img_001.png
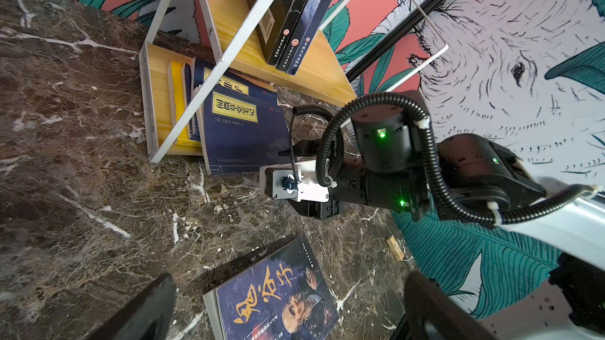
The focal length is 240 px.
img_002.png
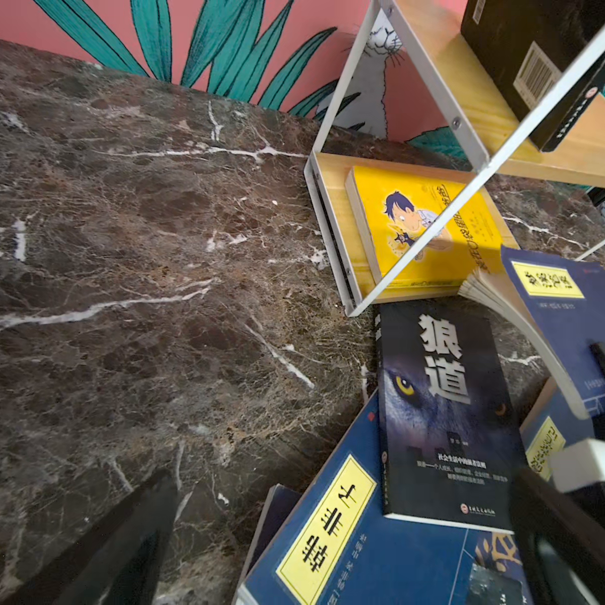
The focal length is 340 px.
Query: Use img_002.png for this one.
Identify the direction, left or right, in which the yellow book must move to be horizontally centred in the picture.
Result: left
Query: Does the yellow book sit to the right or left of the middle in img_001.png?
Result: left
